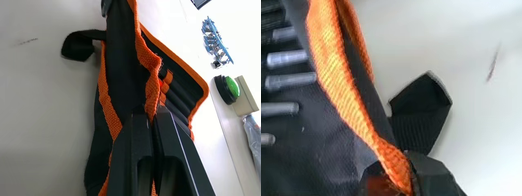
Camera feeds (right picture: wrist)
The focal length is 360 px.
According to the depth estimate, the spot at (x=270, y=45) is 7.4 inches from the camera.
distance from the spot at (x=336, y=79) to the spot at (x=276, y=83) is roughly 3.0 inches
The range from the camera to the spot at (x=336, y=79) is 4.0 inches.
